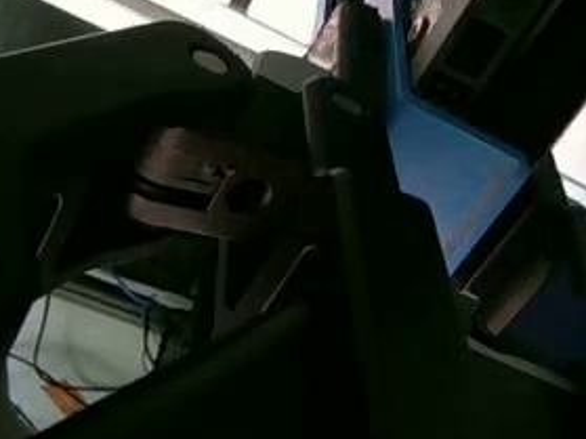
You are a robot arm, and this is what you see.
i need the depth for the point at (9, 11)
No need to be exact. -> Estimated at 1.25 metres.
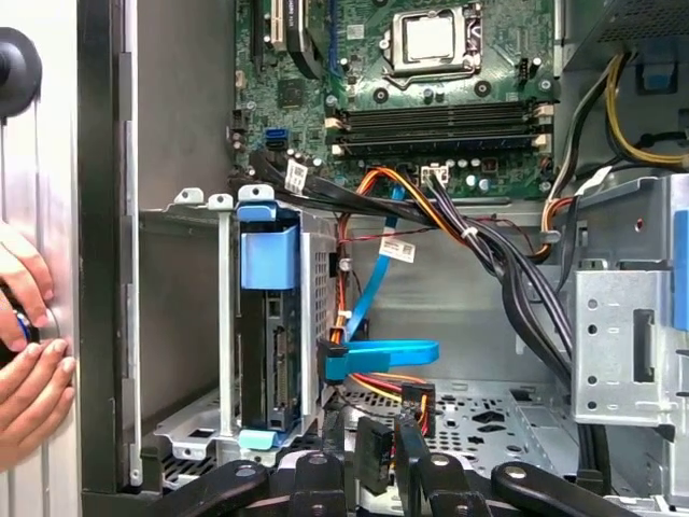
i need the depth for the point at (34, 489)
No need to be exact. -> Estimated at 0.41 metres.
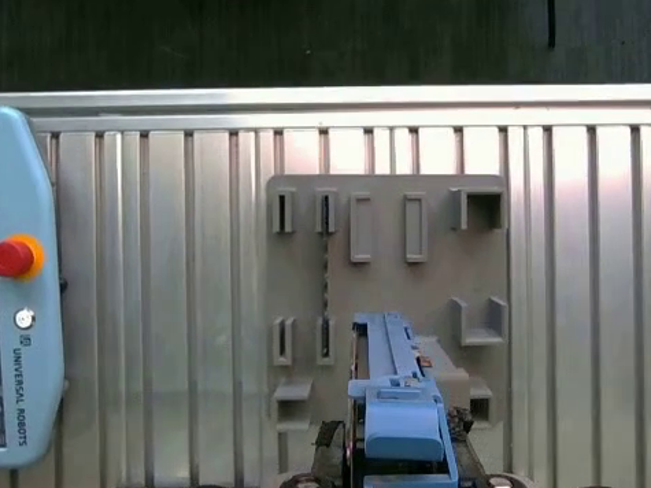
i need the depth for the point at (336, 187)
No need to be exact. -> Estimated at 0.47 metres.
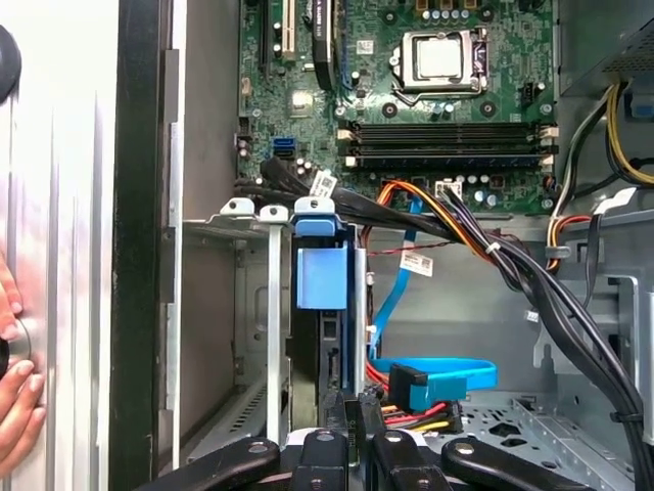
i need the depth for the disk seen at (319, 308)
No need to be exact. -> Estimated at 0.18 metres.
